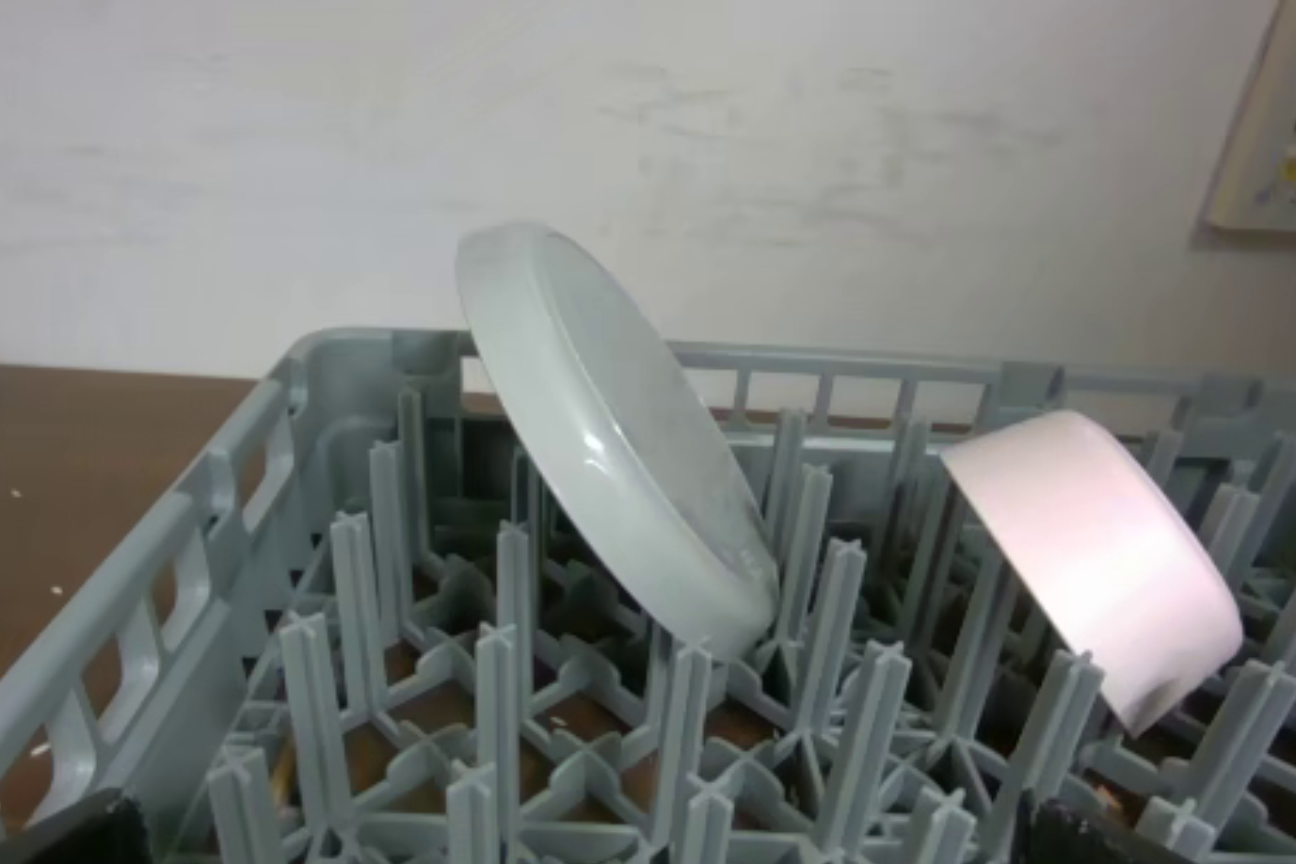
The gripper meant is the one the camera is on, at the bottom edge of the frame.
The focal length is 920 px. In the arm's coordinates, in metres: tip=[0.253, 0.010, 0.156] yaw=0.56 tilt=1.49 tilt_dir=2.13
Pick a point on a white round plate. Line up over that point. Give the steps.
White round plate: pixel (614, 424)
Where the gripper would land: below the image
Error right in the image ≈ 0.007 m
Error up in the image ≈ 0.177 m
Image right, in the arm's axes = (cos(yaw), sin(yaw)) = (cos(0.56), sin(0.56)) = (0.847, 0.531)
Image up, in the arm's axes = (-sin(yaw), cos(yaw)) = (-0.531, 0.847)
Move = error right · image right + error up · image up = 0.007 · (0.847, 0.531) + 0.177 · (-0.531, 0.847) = (-0.088, 0.154) m
New position = tip + move = (0.253, 0.010) + (-0.088, 0.154) = (0.165, 0.164) m
Length of the move = √((-0.088)² + 0.154²) = 0.177 m
Lined up to begin with (within 0.02 m)? 0.177 ≥ 0.02, so no
